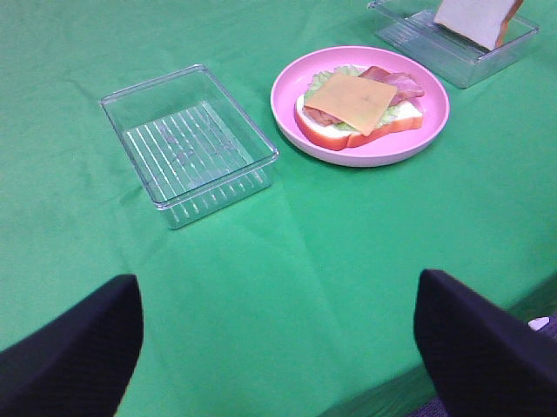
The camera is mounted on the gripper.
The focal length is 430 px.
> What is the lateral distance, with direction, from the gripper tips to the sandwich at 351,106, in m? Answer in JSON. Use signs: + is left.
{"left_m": -0.093}
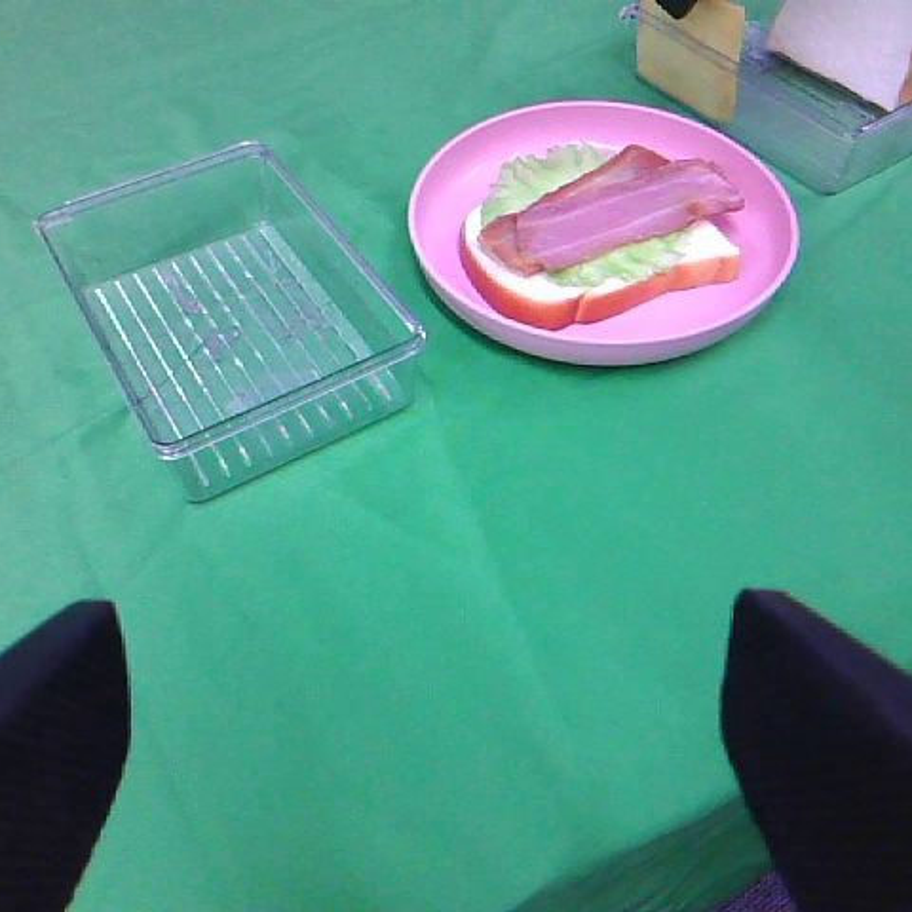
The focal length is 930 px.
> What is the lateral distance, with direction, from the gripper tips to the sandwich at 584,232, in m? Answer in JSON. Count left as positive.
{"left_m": -0.093}
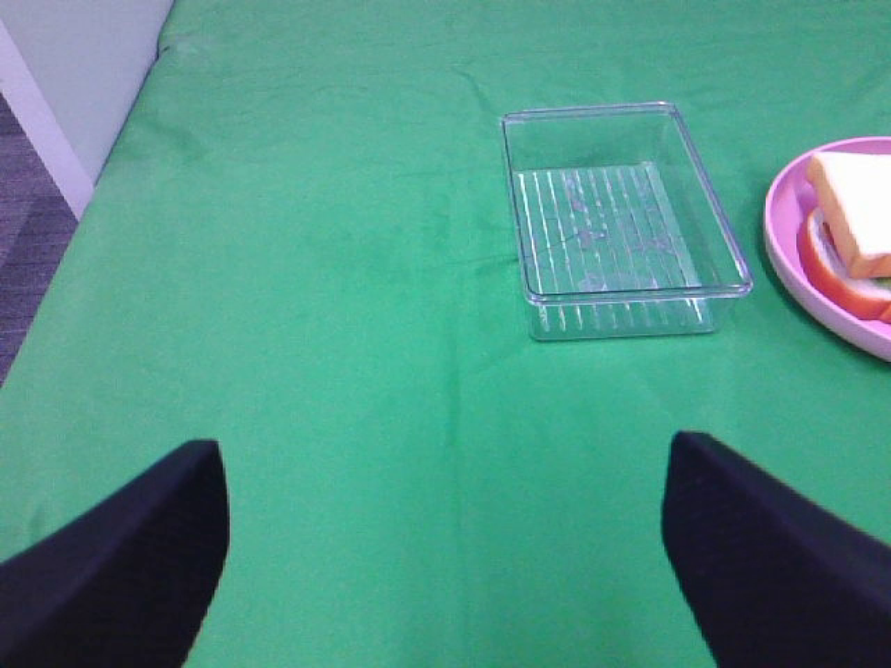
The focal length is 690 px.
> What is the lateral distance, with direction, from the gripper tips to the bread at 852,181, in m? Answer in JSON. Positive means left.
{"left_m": -0.271}
